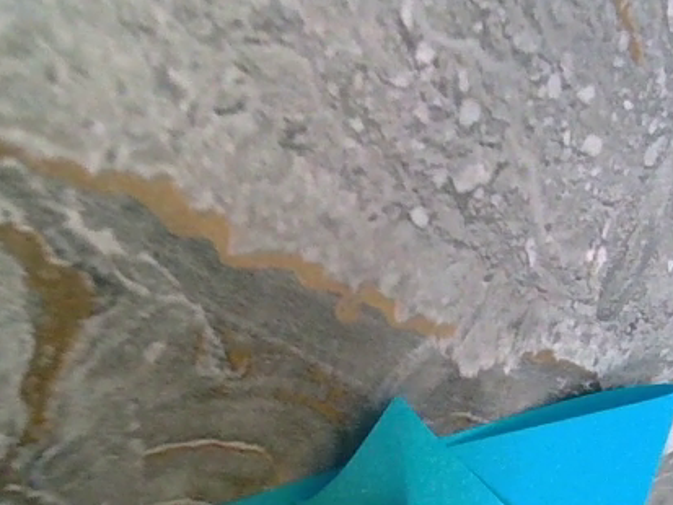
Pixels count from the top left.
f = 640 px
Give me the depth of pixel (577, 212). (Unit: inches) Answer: ~3.6 in
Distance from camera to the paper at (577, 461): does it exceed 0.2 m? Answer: no
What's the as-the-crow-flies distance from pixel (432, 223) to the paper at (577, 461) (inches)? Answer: ~2.2 in
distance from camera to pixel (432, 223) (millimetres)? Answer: ~78 mm
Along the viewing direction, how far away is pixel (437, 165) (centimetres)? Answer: ~7.6 cm
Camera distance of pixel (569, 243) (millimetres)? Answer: ~93 mm
